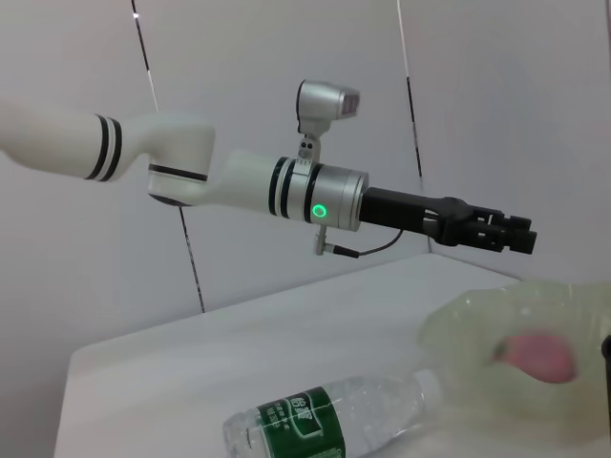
- How far into the scene is the bottle near (325,420), counting from the camera? Answer in cm. Digits only.
= 43.4
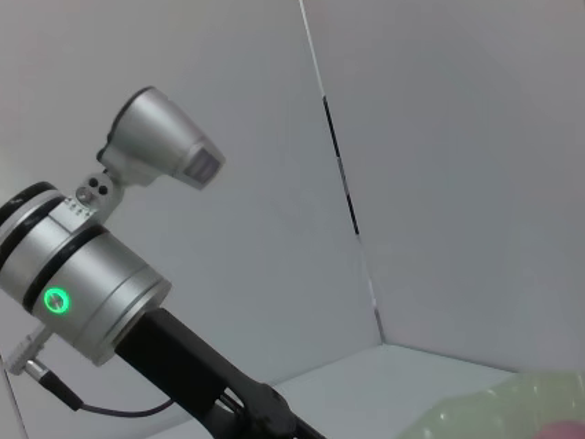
- How far into the scene is pixel (479,358), counting from the camera? Answer in cm. Digits only.
= 80.4
